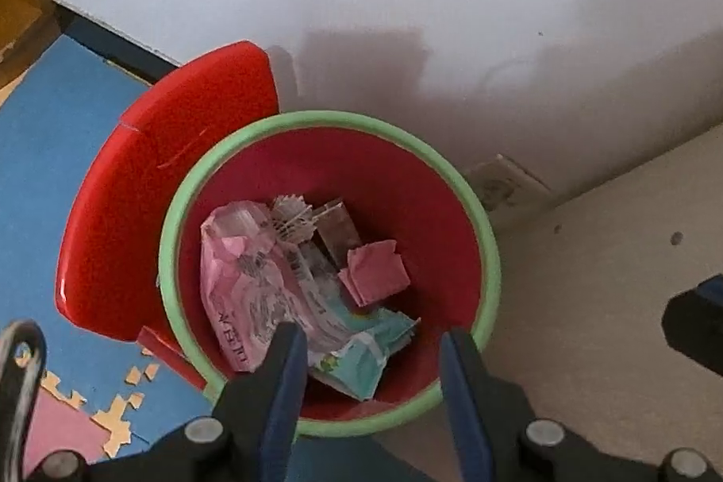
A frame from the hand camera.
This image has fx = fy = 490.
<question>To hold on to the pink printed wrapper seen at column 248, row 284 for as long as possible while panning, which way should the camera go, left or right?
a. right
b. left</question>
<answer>b</answer>
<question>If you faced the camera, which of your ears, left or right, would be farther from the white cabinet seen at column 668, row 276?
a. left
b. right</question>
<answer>b</answer>
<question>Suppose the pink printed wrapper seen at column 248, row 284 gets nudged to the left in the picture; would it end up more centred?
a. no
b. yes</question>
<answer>a</answer>
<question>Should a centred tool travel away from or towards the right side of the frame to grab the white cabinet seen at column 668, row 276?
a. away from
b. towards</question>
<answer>b</answer>
